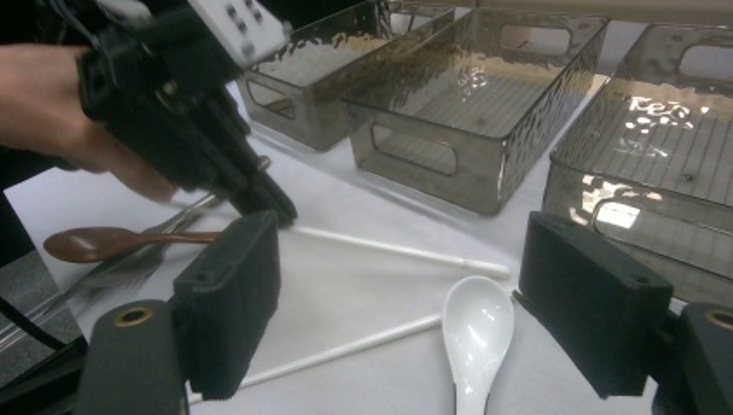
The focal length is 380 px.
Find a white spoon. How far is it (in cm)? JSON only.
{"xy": [478, 306], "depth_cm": 24.2}
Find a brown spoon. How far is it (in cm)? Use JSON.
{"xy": [82, 244], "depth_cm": 30.3}
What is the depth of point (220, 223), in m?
0.349
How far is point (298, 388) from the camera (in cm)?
22.8
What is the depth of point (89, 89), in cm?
16.8
